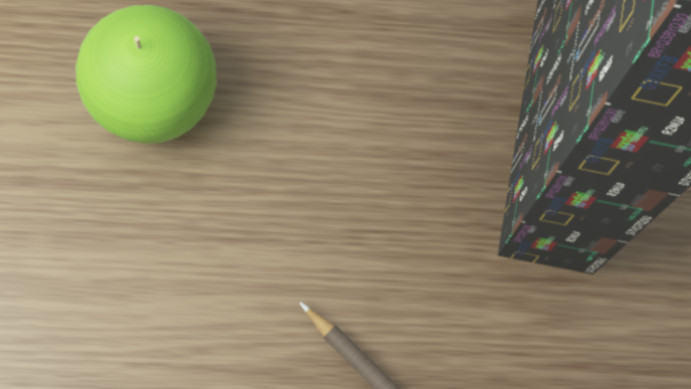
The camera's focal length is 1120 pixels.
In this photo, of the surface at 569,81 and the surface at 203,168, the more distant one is the surface at 203,168.
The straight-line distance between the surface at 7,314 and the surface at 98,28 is 16.1 centimetres.
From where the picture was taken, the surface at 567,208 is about 53.5 centimetres away.
